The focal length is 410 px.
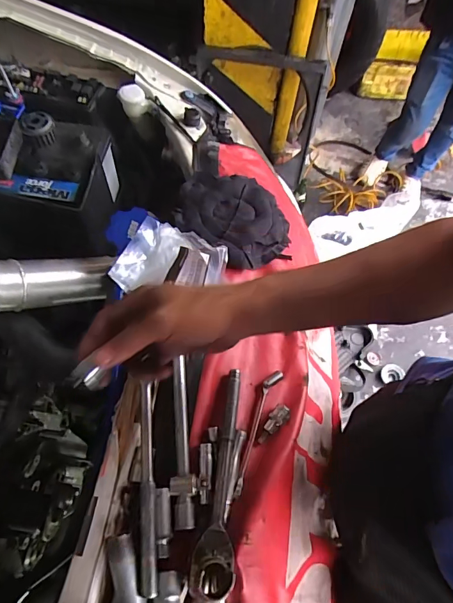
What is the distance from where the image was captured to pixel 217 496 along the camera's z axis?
0.459 m

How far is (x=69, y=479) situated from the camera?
34.10 inches

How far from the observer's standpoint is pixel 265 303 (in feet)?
1.198

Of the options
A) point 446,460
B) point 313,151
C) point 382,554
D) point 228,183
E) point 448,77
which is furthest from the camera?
point 313,151

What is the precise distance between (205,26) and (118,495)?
5.789 ft

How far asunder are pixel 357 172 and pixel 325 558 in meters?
2.065

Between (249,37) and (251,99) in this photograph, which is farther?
(251,99)

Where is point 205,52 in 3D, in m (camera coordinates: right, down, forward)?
(-0.085, -1.018, 1.679)

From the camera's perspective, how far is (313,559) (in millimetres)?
508

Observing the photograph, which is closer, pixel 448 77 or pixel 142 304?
pixel 142 304

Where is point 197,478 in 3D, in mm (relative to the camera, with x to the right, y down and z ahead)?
(-32, 194, 452)

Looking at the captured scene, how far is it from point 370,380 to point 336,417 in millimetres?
1073

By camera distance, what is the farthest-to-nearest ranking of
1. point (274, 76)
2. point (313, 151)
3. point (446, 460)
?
point (313, 151)
point (274, 76)
point (446, 460)

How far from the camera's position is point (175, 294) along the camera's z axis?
0.358 m

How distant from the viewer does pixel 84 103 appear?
0.710 metres

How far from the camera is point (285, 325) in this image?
0.390 m

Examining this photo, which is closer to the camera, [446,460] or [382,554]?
[446,460]

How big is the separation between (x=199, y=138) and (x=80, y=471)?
70.0cm

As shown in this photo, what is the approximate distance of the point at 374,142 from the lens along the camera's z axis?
2.478 m

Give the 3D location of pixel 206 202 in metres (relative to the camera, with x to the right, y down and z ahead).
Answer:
(-0.031, -0.150, 0.627)

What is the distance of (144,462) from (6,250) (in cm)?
44.8

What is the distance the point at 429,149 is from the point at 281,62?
975mm

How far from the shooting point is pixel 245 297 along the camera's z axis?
1.178ft
